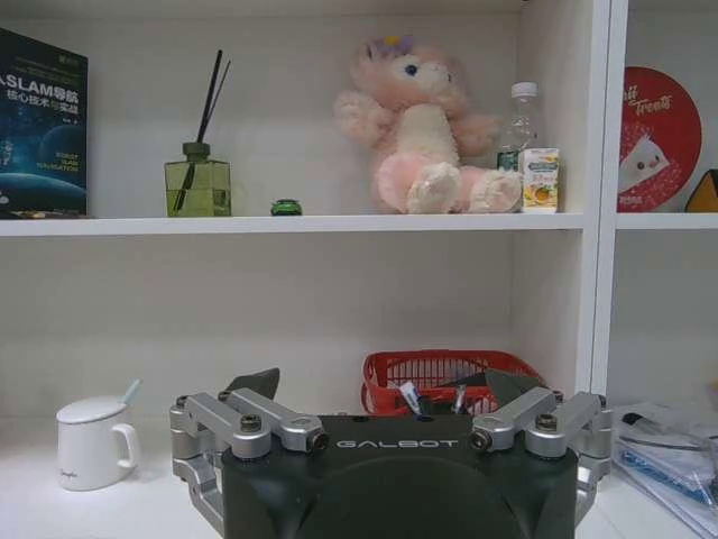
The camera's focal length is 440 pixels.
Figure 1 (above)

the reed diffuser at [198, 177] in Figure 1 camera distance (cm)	68
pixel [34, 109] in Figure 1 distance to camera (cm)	64
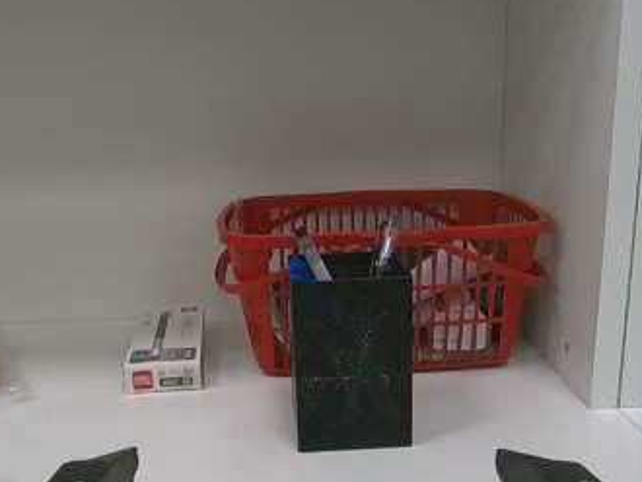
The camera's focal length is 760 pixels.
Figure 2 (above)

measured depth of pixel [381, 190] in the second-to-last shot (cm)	57
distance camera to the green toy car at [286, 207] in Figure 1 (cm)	59
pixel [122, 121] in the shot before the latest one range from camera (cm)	73
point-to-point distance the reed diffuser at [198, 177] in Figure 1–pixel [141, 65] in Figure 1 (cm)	22
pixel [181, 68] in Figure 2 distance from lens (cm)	69
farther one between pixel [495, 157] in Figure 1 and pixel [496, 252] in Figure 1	pixel [496, 252] in Figure 1
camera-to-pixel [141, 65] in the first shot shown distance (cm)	72
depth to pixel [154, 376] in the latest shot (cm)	56
